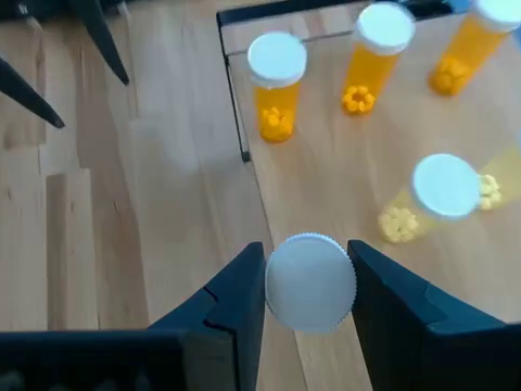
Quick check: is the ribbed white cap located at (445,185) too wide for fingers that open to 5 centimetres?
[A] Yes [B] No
[B] No
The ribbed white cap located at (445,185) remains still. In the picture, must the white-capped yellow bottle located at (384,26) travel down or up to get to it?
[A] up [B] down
[B] down
